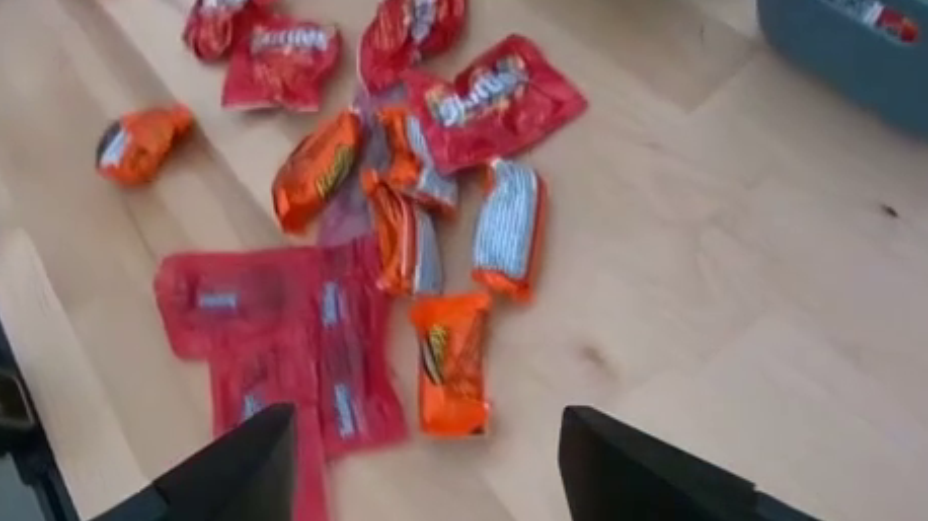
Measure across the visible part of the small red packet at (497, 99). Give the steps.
Physical size ≈ 7.8 cm
Opposite edges: (422, 125), (562, 77)
Apparent size = √((562 - 422)² + (125 - 77)²) = 148 px
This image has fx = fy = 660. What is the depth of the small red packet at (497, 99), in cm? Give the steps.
Depth = focal length × physical size / apparent size = 660 × 7.8 / 148 = 34.8 cm
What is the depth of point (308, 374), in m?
0.325
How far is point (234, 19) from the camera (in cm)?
42.6
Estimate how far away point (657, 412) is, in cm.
27.0
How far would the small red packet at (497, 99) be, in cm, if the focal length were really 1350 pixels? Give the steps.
Depth = focal length × physical size / apparent size = 1350 × 7.8 / 148 = 71.1 cm
